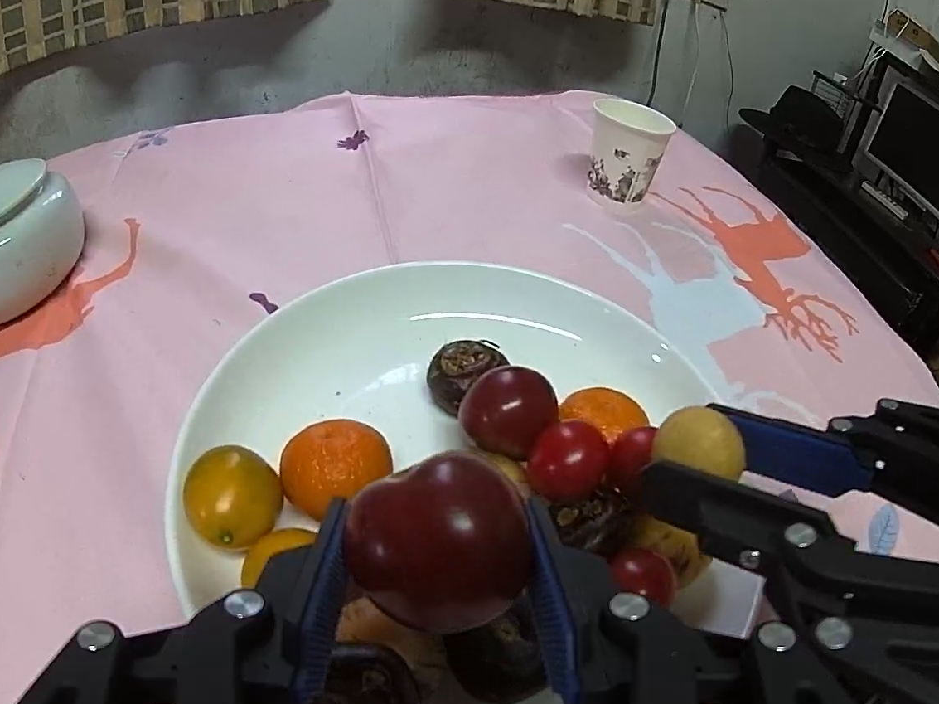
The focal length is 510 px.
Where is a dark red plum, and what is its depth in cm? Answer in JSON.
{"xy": [440, 539], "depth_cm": 9.4}
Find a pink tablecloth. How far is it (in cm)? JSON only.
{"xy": [436, 201], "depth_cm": 37.4}
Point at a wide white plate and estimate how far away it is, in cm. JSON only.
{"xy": [350, 326], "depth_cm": 25.9}
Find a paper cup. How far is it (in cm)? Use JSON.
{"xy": [630, 154], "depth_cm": 35.8}
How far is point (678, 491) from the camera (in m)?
0.117
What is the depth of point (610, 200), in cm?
39.8
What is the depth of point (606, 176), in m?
0.386
